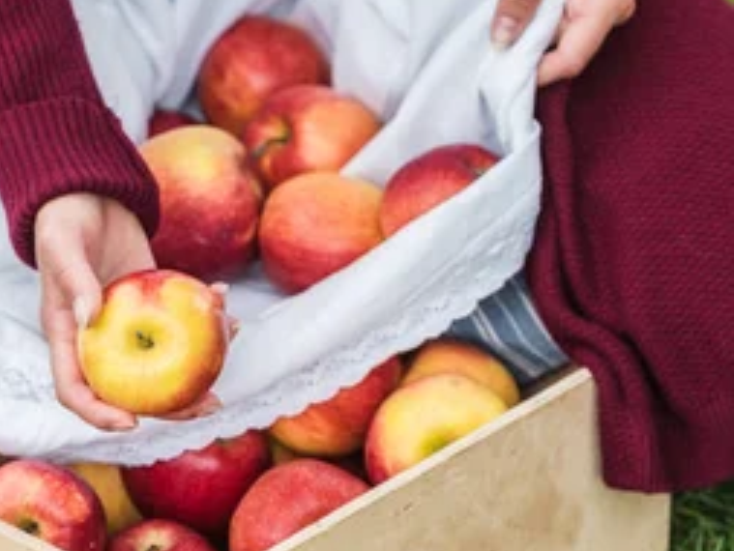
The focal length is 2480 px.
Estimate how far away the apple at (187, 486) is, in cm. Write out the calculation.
Endpoints: (129, 493), (270, 450)
Actual span ≈ 12.2 cm
Span in pixels = √((270 - 129)² + (493 - 450)²) = 147 px
Depth = focal length · actual span / span in pixels = 2480 · 12.2 / 147 = 205.8 cm
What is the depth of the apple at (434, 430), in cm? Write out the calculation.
Endpoints: (365, 468), (497, 395)
Actual span ≈ 12.2 cm
Span in pixels = √((497 - 365)² + (468 - 395)²) = 151 px
Depth = focal length · actual span / span in pixels = 2480 · 12.2 / 151 = 200.4 cm
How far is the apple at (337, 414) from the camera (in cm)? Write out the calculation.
Endpoints: (270, 439), (402, 368)
Actual span ≈ 12.5 cm
Span in pixels = √((402 - 270)² + (439 - 368)²) = 150 px
Depth = focal length · actual span / span in pixels = 2480 · 12.5 / 150 = 206.7 cm
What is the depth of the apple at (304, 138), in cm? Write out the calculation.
Endpoints: (243, 136), (375, 135)
Actual span ≈ 12.2 cm
Span in pixels = √((375 - 243)² + (136 - 135)²) = 132 px
Depth = focal length · actual span / span in pixels = 2480 · 12.2 / 132 = 229.2 cm
